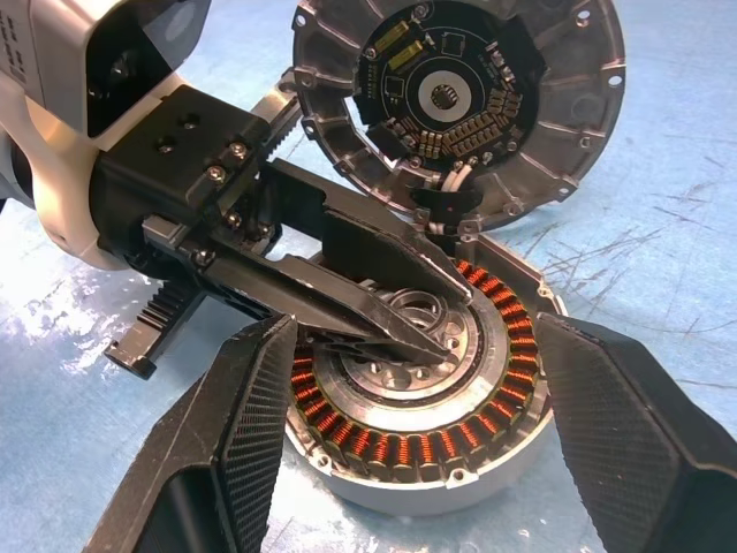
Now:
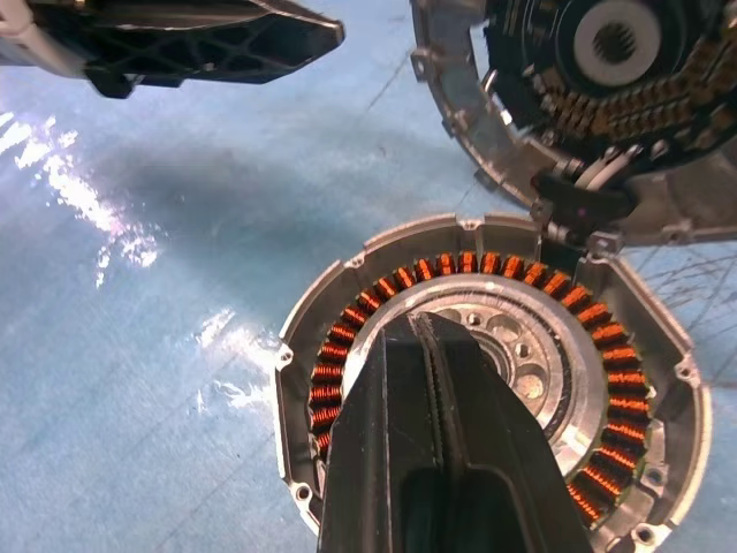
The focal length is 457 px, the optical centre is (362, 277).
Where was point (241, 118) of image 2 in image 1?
hidden
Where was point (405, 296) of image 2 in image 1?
hidden
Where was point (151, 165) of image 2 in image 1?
hidden
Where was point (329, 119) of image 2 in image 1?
hidden
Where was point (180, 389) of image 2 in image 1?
[139, 409]
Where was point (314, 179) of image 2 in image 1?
hidden
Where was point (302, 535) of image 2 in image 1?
hidden
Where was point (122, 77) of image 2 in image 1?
moved
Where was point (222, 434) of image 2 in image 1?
hidden
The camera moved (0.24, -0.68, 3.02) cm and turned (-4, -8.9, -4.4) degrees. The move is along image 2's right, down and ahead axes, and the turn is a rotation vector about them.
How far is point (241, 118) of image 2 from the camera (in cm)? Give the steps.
Match in image 1: hidden, so can't triangulate
Depth by eye ≈ 25.8 cm
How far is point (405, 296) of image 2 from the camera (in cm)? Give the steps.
Match in image 1: hidden, so can't triangulate
Depth by eye ≈ 12.8 cm
